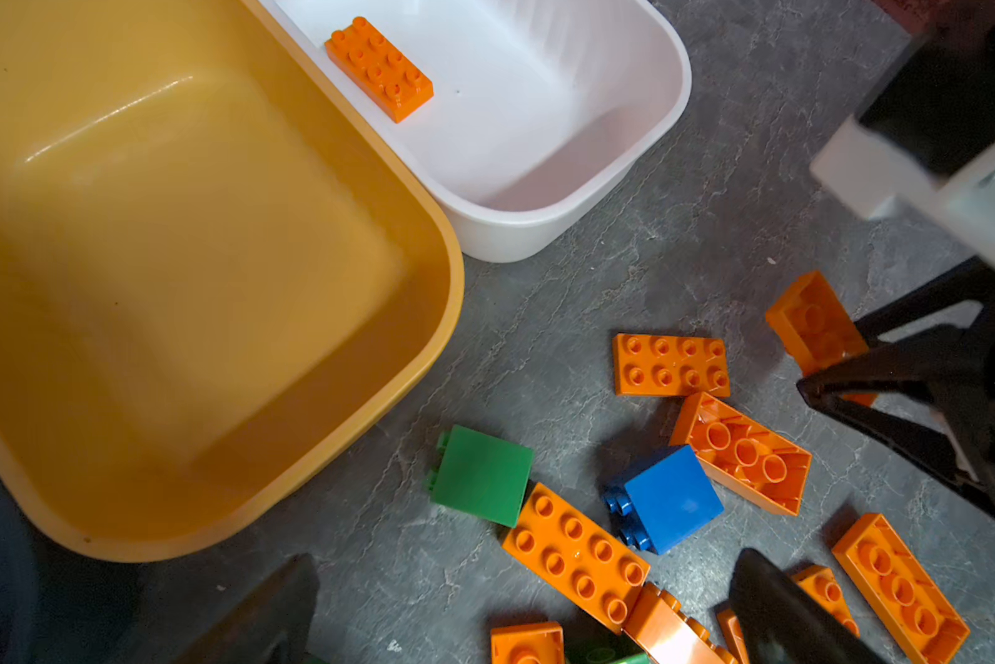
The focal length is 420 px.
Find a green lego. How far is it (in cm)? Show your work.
Location: (480, 479)
Edges: (441, 462), (525, 489)
Apparent size = √((525 − 441)² + (489 − 462)²) = 88 px
Real size ≈ 3.8 cm
Depth = focal length × real size ÷ apparent size = 420 × 3.8 ÷ 88 = 18.1 cm
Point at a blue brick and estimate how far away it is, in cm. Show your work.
Location: (660, 497)
Edges: (617, 526), (706, 476)
Apparent size = √((706 − 617)² + (526 − 476)²) = 102 px
Real size ≈ 4.9 cm
Depth = focal length × real size ÷ apparent size = 420 × 4.9 ÷ 102 = 20.2 cm
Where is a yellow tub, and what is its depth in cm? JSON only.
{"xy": [197, 257], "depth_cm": 22.1}
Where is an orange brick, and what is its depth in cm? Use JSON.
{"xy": [885, 570], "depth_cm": 21.7}
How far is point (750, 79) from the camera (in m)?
0.32
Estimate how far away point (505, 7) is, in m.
0.29
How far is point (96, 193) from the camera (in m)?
0.22
